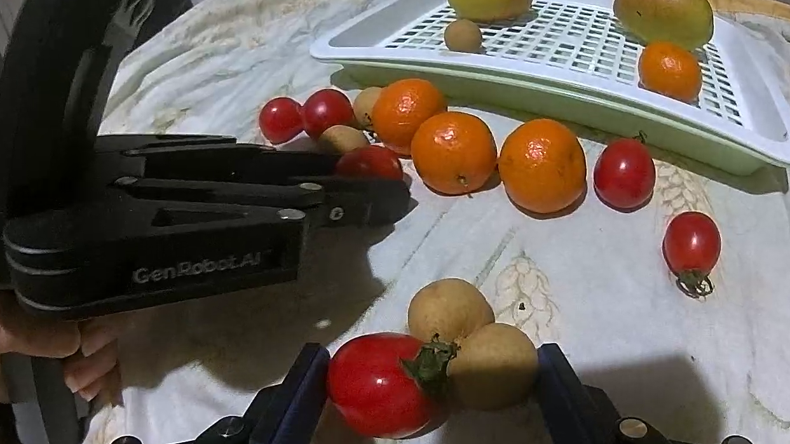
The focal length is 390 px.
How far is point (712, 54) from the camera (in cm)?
24.2
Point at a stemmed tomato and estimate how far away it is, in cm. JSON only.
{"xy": [381, 384], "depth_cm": 9.6}
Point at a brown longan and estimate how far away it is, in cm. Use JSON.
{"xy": [494, 375], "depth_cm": 10.1}
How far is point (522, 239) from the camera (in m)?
0.154
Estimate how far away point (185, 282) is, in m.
0.080
